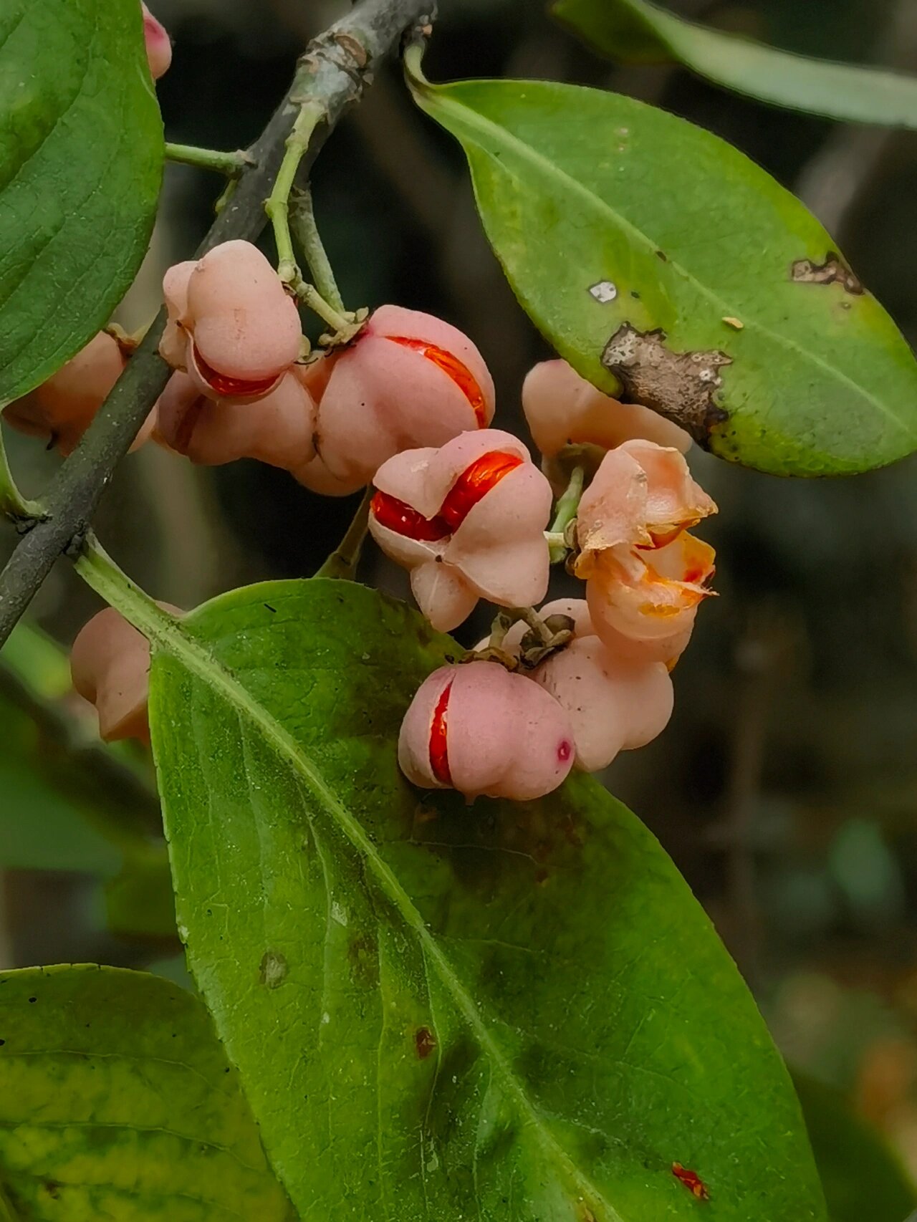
Can u tell how long the split fruit capsule at (394, 396) is
[mm] No need to be exact. Digits only.
Answer: 15
Can u tell how long the green twig at (281, 219) is
[mm] No need to be exact. Digits only.
Answer: 15
In this image, is the cluster of pink fruit at (427, 517) narrower than 80 mm?
Answer: Yes
